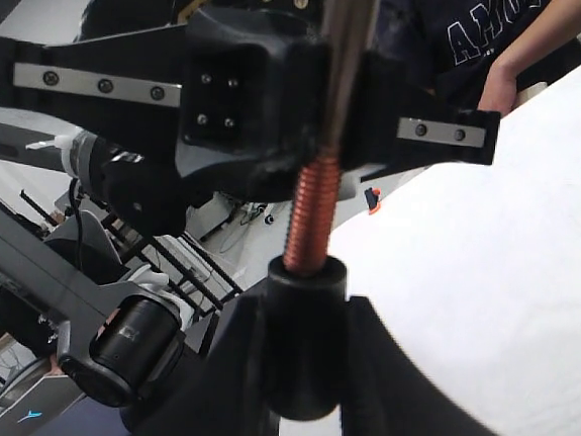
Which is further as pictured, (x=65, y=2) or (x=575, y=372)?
(x=65, y=2)

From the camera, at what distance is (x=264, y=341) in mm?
111

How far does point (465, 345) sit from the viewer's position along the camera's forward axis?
14.94 inches

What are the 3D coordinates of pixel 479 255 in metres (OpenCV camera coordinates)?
(0.171, 0.034, 0.448)

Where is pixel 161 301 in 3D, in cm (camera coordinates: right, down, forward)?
(-12.7, 8.2, 49.6)

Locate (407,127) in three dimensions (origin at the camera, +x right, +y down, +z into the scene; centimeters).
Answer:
(4.0, -3.1, 16.7)

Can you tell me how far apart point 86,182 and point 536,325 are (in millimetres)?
312

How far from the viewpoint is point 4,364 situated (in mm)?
2366

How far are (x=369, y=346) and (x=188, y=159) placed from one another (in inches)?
2.80

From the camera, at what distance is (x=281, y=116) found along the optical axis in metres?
0.084

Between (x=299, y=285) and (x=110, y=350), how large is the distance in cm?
42.2

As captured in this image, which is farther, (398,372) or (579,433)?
(579,433)

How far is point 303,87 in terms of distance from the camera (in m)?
0.082

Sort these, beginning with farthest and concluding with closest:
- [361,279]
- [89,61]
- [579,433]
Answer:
[361,279], [579,433], [89,61]

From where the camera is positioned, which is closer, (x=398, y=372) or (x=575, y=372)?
(x=398, y=372)

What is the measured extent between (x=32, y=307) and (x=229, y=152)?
17.76 inches

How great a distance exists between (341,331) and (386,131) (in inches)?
1.84

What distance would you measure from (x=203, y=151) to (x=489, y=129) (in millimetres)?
103

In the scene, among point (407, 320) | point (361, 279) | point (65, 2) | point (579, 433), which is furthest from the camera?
point (65, 2)

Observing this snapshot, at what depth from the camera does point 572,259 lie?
37.0cm

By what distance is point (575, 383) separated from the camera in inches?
11.74

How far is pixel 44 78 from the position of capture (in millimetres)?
136

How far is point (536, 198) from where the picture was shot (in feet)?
1.484
